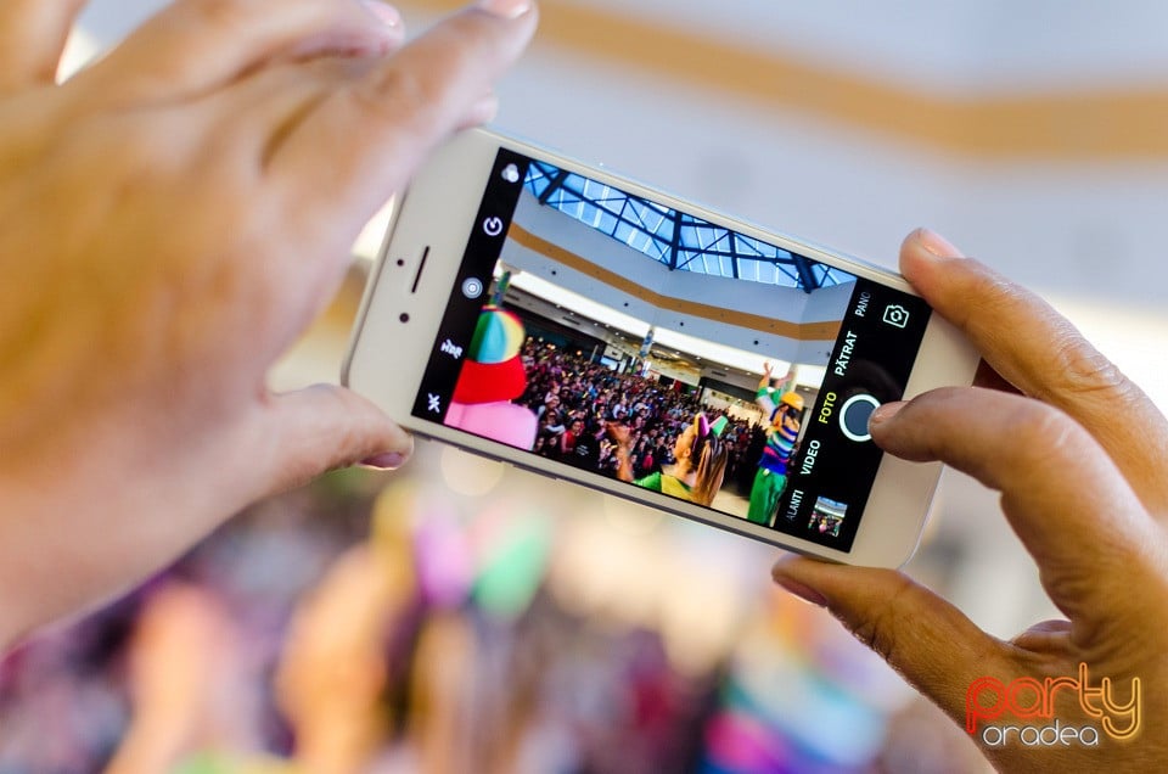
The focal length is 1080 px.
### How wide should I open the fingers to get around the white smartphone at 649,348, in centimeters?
6.8 cm

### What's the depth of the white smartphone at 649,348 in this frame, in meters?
0.248 m

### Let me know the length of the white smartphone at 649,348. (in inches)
5.4 in

